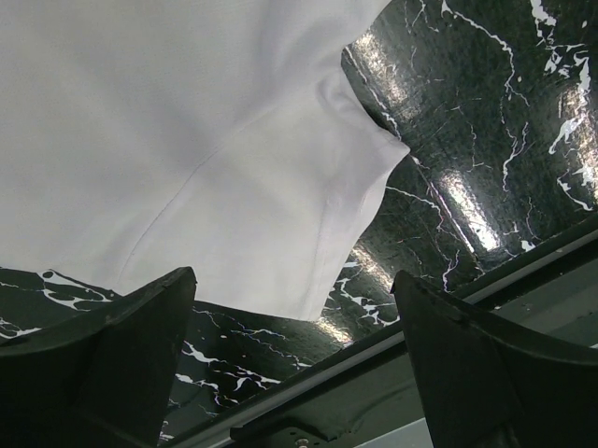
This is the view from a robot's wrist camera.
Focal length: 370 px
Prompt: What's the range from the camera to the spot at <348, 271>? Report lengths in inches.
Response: ~9.6 in

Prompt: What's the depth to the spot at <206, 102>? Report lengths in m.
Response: ~0.165 m

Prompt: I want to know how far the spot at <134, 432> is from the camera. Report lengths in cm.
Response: ~9.6 cm

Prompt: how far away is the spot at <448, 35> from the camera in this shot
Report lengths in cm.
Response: ~15.9 cm

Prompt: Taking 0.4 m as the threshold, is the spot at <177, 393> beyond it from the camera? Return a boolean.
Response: false

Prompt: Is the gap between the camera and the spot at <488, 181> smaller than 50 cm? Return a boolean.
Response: true

